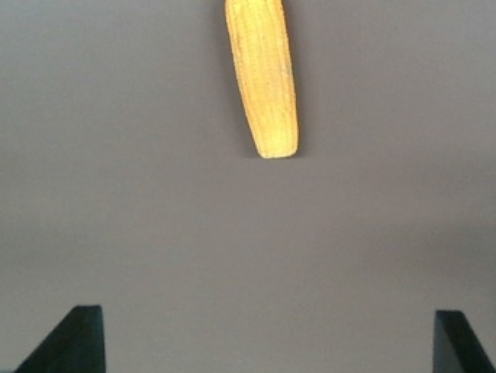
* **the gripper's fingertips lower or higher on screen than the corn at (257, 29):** lower
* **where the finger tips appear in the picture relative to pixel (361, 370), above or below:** above
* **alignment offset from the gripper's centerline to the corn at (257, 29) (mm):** 32 to the left / 98 up
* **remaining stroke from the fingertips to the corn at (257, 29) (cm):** 32.6
